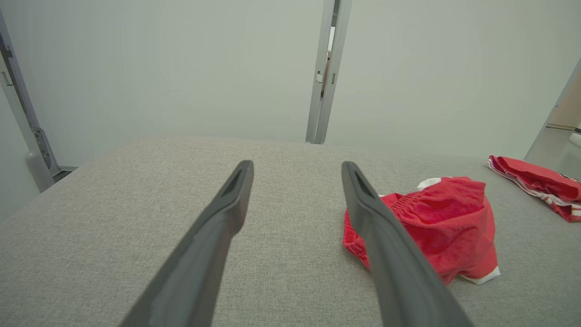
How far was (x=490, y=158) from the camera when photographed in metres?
0.517

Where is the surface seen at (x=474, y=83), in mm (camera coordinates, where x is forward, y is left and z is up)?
(797, -684, 267)

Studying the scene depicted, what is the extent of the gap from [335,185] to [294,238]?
0.436 feet

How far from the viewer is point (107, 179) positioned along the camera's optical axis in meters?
0.345

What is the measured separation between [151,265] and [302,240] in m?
0.164

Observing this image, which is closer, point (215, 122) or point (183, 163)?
point (183, 163)

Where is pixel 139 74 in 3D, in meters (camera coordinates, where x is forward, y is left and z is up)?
(0.731, 0.506, 0.273)

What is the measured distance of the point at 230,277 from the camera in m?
0.220

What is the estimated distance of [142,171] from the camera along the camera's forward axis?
1.198 feet

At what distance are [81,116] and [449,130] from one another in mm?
1413

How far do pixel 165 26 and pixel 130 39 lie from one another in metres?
0.122

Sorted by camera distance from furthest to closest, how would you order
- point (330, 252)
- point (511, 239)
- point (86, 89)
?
point (86, 89) > point (511, 239) > point (330, 252)

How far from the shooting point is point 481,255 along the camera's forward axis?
0.199 metres

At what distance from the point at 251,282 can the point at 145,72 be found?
2.589 ft

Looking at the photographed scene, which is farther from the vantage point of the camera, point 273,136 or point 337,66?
point 273,136

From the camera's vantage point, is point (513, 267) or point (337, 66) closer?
point (513, 267)

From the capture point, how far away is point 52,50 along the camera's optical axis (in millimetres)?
676

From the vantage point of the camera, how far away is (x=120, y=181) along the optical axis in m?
0.338

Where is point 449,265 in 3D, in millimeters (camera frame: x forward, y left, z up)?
(195, -145, -100)

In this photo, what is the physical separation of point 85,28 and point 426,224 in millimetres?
1003

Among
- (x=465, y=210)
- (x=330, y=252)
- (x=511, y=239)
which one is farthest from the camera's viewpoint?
(x=511, y=239)

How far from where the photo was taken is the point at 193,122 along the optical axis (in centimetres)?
81.7

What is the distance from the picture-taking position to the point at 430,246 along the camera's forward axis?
7.92 inches
